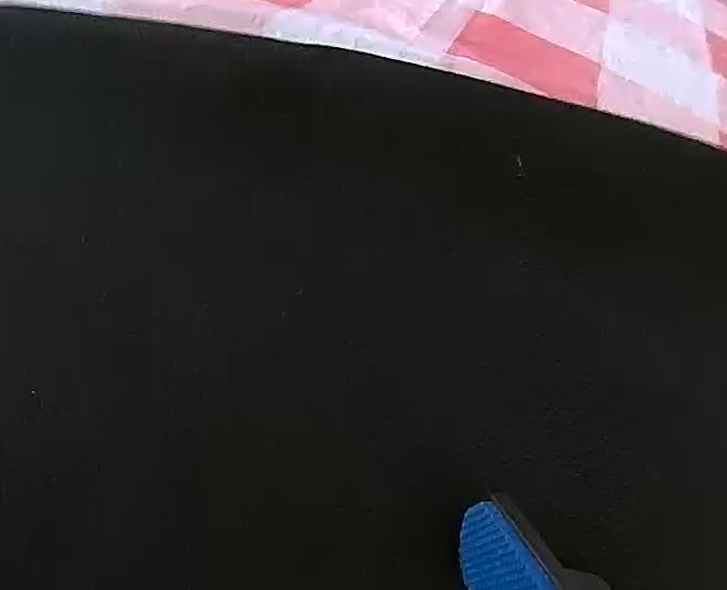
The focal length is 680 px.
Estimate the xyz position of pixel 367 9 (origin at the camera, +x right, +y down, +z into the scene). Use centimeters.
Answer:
(0.6, -10.9, 24.5)

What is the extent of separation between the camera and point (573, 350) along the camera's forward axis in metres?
0.144

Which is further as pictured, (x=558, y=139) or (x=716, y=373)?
(x=558, y=139)

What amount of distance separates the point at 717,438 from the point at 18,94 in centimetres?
19.8

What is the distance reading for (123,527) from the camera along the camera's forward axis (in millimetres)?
107

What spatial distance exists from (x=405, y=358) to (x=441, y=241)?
3.2cm

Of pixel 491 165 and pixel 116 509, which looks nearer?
pixel 116 509

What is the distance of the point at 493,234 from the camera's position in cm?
15.8

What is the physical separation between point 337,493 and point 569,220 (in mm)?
89

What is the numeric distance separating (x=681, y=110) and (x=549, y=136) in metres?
0.123

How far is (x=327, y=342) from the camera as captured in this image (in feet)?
0.445

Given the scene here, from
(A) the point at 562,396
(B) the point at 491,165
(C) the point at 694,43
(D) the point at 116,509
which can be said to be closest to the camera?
(D) the point at 116,509

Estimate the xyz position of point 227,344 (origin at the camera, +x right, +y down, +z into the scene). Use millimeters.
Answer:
(-27, 10, 131)

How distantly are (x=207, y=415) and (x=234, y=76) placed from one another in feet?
0.307

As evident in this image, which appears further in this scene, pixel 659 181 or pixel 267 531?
pixel 659 181

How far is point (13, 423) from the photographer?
114 millimetres

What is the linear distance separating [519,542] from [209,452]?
5.7 cm

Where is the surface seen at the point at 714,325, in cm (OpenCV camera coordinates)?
(8.9, 0.6, 15.2)

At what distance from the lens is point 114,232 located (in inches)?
5.62

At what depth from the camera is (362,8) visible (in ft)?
0.806

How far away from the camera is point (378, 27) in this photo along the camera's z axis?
23.7 centimetres

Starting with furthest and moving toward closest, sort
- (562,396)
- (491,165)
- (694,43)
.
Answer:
(694,43), (491,165), (562,396)

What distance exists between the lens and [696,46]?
0.298 m
